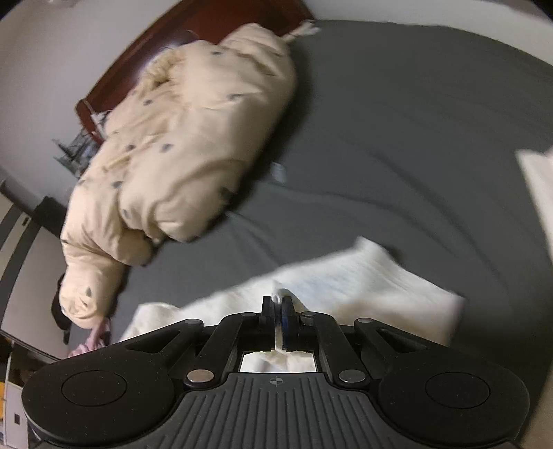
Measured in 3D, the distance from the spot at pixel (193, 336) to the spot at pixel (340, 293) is 190 mm.
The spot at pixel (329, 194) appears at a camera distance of 327 mm.
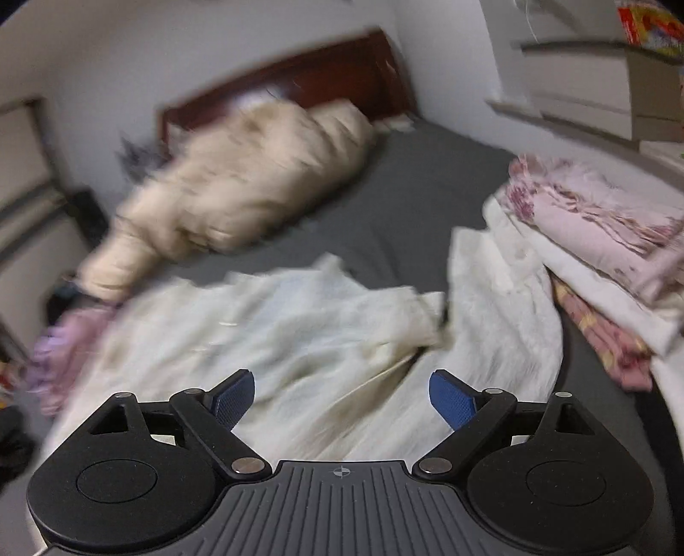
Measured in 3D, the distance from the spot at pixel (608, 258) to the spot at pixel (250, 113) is 1264 mm.
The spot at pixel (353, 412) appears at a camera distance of 277 mm.
